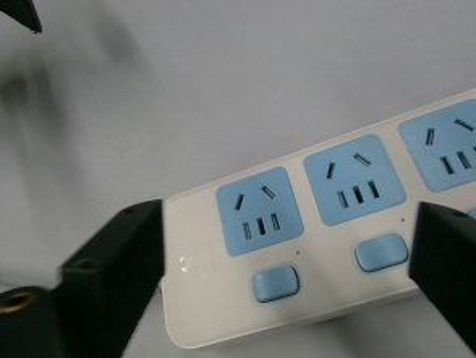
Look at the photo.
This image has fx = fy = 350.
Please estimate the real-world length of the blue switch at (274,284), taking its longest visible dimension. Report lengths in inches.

Approximately 0.7in.

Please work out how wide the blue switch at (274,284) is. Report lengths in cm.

Approximately 1.2cm.

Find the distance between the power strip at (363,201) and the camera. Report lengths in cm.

Approximately 14.2cm.

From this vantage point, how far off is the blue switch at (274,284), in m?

Approximately 0.139m.

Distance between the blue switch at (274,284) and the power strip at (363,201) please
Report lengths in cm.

Approximately 4.9cm.

